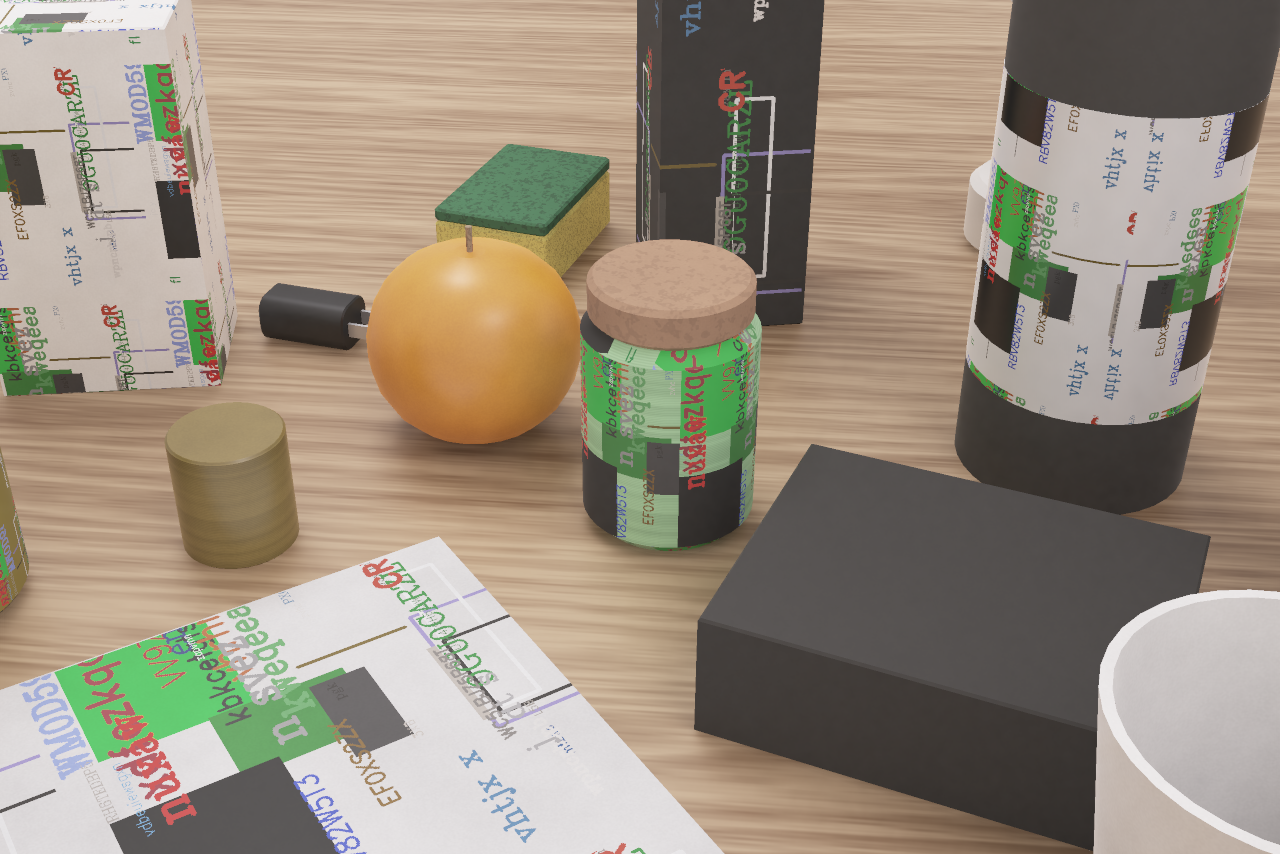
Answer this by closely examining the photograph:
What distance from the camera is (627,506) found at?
0.548m

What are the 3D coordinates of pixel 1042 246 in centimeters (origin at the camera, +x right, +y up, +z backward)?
(13.8, 6.2, -53.7)

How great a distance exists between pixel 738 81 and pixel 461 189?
0.164m

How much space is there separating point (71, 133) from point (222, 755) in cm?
25.9

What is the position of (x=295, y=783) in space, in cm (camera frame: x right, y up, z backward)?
(-10.2, -10.5, -46.3)

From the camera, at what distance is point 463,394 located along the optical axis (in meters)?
0.578

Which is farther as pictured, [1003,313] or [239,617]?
[1003,313]

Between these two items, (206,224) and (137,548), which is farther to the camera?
(206,224)

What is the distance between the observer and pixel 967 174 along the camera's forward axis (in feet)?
2.802

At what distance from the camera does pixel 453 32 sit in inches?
41.57

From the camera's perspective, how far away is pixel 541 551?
0.561 metres

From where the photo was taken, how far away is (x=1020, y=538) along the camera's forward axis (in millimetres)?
494

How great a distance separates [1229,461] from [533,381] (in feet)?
0.898

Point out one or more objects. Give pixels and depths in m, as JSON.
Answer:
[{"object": "cylinder", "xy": [233, 484], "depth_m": 0.532}, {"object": "charger", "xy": [313, 316], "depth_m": 0.675}]

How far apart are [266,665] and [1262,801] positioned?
0.986ft

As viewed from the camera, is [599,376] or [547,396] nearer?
[599,376]

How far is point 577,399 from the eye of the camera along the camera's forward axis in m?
0.650

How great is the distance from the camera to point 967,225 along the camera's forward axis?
773 millimetres
